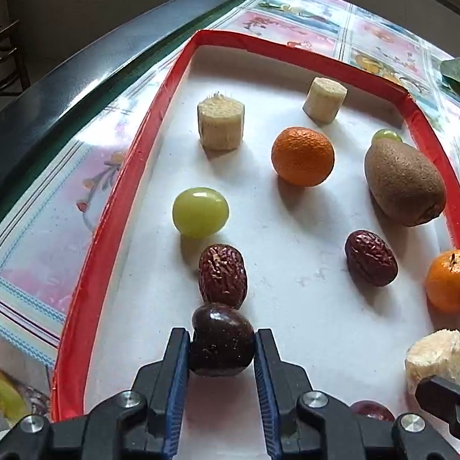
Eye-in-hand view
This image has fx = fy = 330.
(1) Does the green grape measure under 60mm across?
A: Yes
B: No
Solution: A
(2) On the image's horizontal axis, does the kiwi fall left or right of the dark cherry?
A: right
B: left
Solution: A
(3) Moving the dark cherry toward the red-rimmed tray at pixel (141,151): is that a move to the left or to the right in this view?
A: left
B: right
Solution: A
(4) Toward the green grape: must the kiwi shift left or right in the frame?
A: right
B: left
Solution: B
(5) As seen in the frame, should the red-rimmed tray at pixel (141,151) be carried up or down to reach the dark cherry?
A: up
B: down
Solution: B
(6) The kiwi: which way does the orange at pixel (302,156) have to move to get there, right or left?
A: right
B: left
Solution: A
